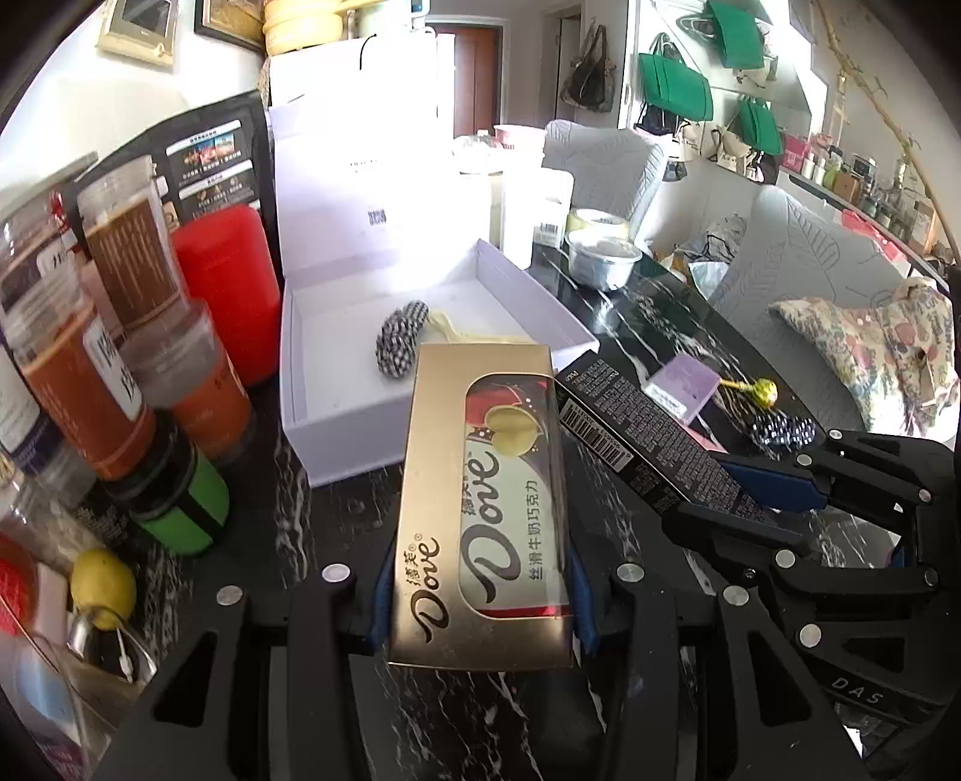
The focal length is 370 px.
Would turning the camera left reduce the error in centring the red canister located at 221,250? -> Yes
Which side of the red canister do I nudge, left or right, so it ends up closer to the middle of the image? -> Left
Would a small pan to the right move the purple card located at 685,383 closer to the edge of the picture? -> No
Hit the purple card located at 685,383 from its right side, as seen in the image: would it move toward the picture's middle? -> Yes
